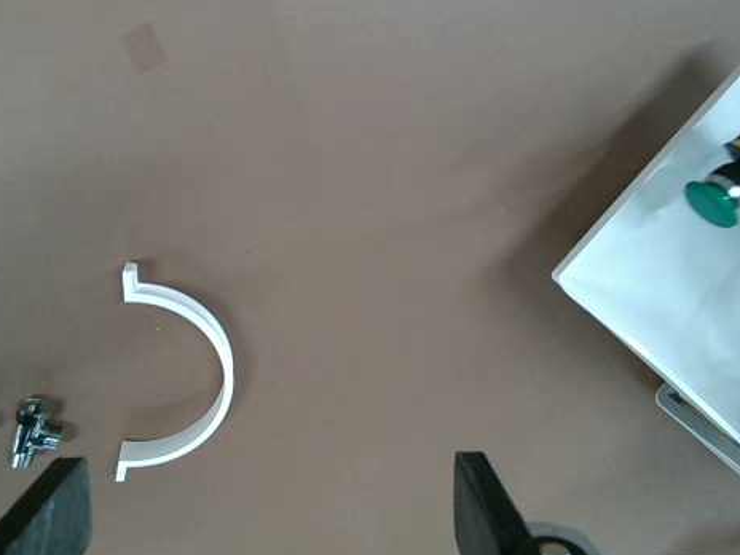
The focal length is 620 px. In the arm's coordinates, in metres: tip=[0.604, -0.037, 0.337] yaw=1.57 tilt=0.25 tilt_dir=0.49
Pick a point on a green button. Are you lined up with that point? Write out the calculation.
Green button: at (715, 204)
Spot straight below the gripper: (248, 186)
Offset right in the picture ≈ 0.329 m
Offset up in the picture ≈ -0.009 m
Picture right, in the arm's axes = (cos(yaw), sin(yaw)) = (cos(1.57), sin(1.57)) = (0.001, 1.000)
Picture up, in the arm's axes = (-sin(yaw), cos(yaw)) = (-1.000, 0.001)
Move = offset right × picture right + offset up × picture up = 0.329 × (0.001, 1.000) + (-0.009) × (-1.000, 0.001) = (0.009, 0.329) m
Target = tip + move = (0.604, -0.037) + (0.009, 0.329) = (0.613, 0.292) m
Length of the move = √(0.009² + 0.329²) = 0.329 m
Lined up (within 0.02 m)? 0.329 ≥ 0.02, so no
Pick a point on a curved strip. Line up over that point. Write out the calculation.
Curved strip: at (137, 452)
Spot straight below the gripper: (248, 186)
Offset right in the picture ≈ -0.108 m
Offset up in the picture ≈ -0.226 m
Picture right, in the arm's axes = (cos(yaw), sin(yaw)) = (cos(1.57), sin(1.57)) = (0.001, 1.000)
Picture up, in the arm's axes = (-sin(yaw), cos(yaw)) = (-1.000, 0.001)
Move = offset right × picture right + offset up × picture up = -0.108 × (0.001, 1.000) + (-0.226) × (-1.000, 0.001) = (0.226, -0.108) m
Target = tip + move = (0.604, -0.037) + (0.226, -0.108) = (0.830, -0.145) m
Length of the move = √(0.226² + (-0.108)²) = 0.250 m
Lined up before the move (within 0.02 m)? 0.250 ≥ 0.02, so no
